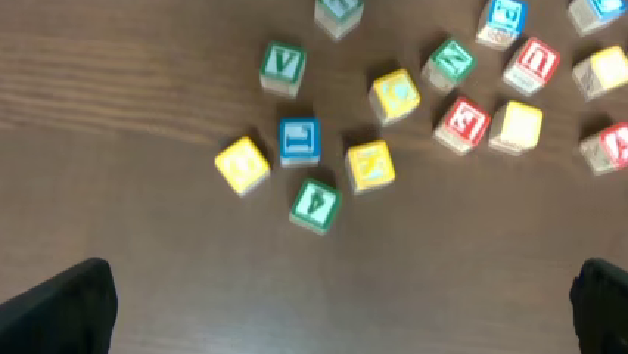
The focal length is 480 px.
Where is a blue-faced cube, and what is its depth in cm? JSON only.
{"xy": [504, 11], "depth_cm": 40.8}
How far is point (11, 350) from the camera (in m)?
0.07
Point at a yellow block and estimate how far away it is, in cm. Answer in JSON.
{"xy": [370, 160], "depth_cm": 36.4}
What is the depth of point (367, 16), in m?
0.43
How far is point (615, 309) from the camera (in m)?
0.08
